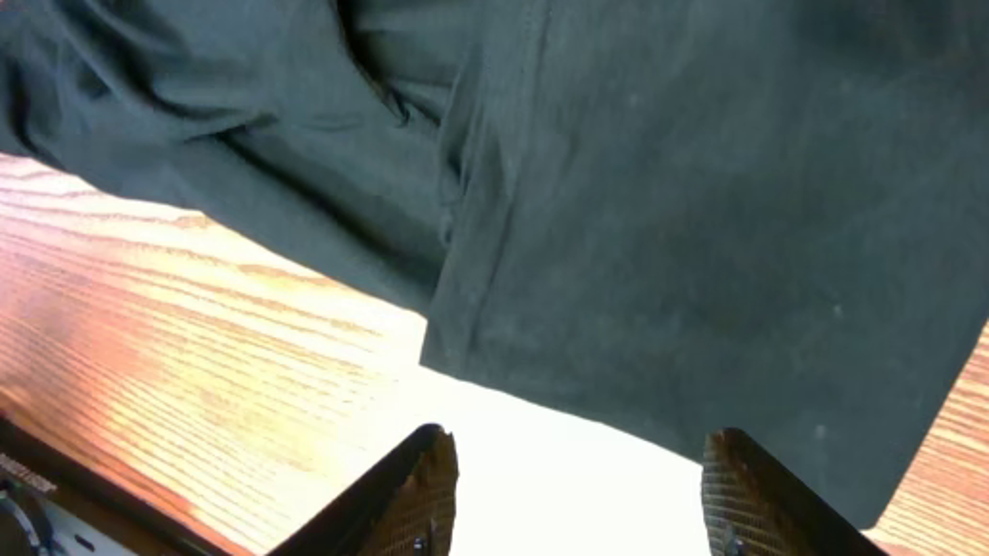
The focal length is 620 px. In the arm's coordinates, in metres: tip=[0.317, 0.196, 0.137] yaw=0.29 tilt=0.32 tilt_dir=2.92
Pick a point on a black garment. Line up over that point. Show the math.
Black garment: pixel (733, 167)
Spot straight below the gripper: (689, 224)
Error right in the image ≈ 0.014 m
Error up in the image ≈ 0.022 m
Image right, in the arm's axes = (cos(yaw), sin(yaw)) = (cos(0.29), sin(0.29)) = (0.958, 0.286)
Image up, in the arm's axes = (-sin(yaw), cos(yaw)) = (-0.286, 0.958)
Move = error right * image right + error up * image up = 0.014 * (0.958, 0.286) + 0.022 * (-0.286, 0.958) = (0.007, 0.025) m
New position = tip + move = (0.317, 0.196) + (0.007, 0.025) = (0.324, 0.221) m
Distance to move = sqrt(0.007^2 + 0.025^2) = 0.026 m
Lined up to begin with (within 0.02 m)? 0.026 >= 0.02, so no
